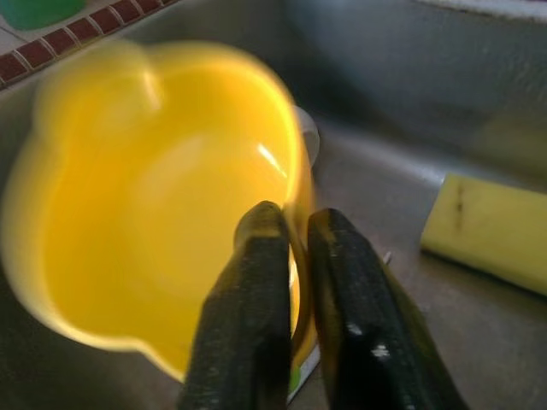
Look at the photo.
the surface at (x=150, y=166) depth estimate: 16.2 centimeters
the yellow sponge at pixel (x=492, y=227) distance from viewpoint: 24.2 centimeters
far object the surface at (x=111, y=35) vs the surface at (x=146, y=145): the surface at (x=111, y=35)
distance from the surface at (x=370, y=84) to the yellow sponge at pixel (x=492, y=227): 14.8 centimeters
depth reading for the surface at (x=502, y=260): 23.0 centimeters
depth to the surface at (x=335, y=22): 27.5 centimeters
